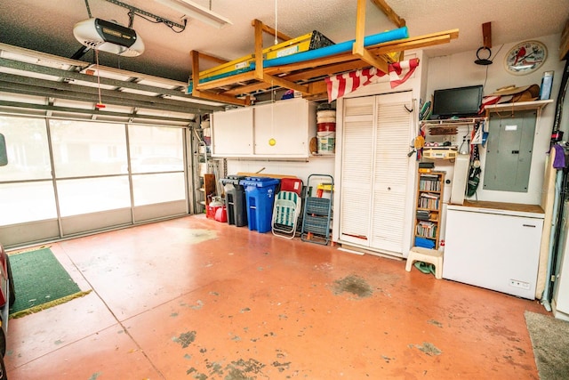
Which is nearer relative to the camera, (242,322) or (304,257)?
(242,322)

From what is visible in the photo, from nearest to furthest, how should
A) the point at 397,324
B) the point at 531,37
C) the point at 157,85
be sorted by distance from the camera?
the point at 397,324, the point at 531,37, the point at 157,85

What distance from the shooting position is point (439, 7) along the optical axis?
249cm

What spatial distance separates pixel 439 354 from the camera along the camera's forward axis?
2021mm

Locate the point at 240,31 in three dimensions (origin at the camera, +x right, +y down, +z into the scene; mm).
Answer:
(-505, -1815, 3008)

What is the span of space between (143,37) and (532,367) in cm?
482

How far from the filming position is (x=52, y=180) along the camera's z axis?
4703mm

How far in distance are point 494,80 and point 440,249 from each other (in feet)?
7.55

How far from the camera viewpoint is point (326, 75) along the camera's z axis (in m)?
3.28

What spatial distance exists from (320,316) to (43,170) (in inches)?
207

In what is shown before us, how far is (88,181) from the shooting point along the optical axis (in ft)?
17.0

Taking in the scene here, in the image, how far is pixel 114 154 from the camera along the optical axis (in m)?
5.48

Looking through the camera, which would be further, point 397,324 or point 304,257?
point 304,257

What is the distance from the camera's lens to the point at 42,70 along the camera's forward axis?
3109 millimetres

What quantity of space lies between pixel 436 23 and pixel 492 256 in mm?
2614

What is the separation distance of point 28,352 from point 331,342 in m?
2.42

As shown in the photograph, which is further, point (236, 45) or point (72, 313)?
point (236, 45)

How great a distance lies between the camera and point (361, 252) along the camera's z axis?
4055mm

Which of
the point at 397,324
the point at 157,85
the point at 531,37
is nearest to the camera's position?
the point at 397,324

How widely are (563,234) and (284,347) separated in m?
2.87

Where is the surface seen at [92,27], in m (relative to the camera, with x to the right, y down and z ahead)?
(-1.62, -1.37, 2.21)

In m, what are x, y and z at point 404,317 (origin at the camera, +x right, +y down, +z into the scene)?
(1.13, 1.20, 2.48)

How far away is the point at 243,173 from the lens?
606 centimetres
